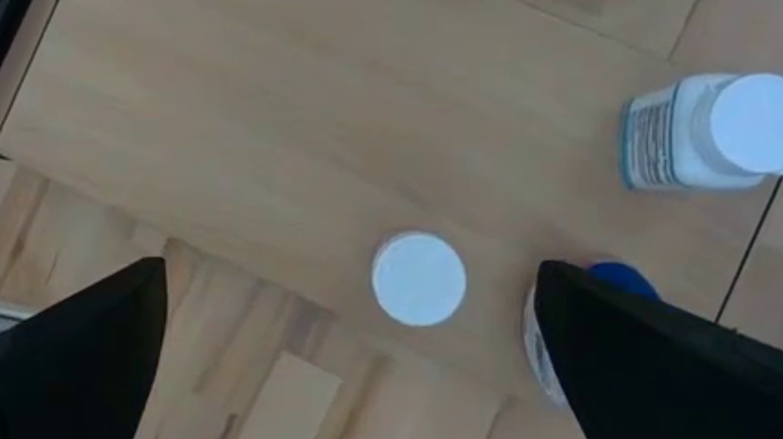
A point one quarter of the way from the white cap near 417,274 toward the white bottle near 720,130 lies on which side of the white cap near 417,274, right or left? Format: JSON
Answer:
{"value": "right"}
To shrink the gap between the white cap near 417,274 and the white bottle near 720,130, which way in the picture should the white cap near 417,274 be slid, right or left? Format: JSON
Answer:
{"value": "right"}
